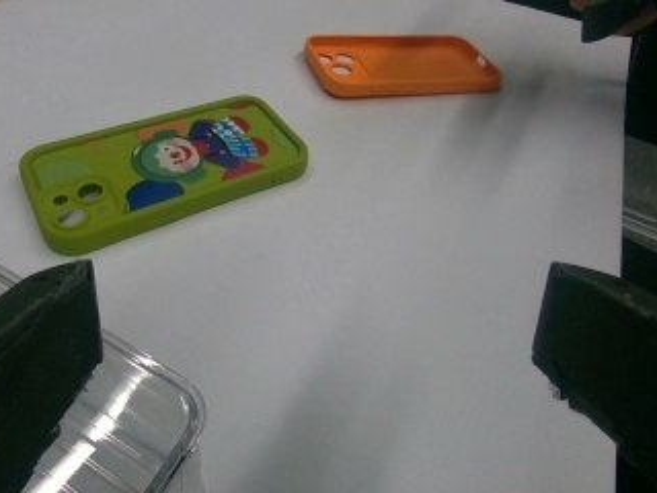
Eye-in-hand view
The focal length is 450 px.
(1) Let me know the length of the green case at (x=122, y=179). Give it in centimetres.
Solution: 15.0
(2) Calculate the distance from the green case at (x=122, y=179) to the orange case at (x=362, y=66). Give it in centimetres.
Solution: 22.5
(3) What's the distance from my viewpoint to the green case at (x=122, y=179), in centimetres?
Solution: 23.6
